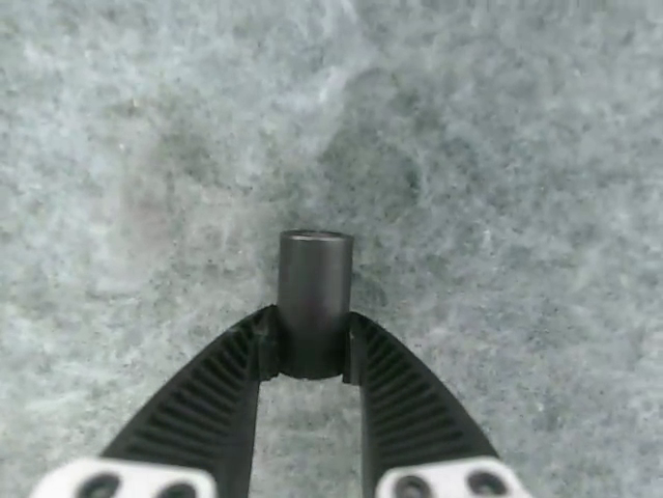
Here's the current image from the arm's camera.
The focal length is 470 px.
Along the camera's viewing axis, the black sleeve near column 315, row 291 is twelve centimetres out.
Along the camera's viewing axis, pixel column 554, row 459 is fourteen centimetres out.
Along the camera's viewing axis, pixel column 172, row 347 is fourteen centimetres out.
Along the camera's viewing axis, pixel column 572, row 227 is thirteen centimetres out.
Along the camera's viewing axis, pixel column 28, row 75 is twelve centimetres out.
Along the camera's viewing axis, pixel column 214, row 248 is thirteen centimetres out.
Pixel column 522, row 144 sits twelve centimetres from the camera.
Seen from the camera, pixel column 52, row 248 lies at a depth of thirteen centimetres.
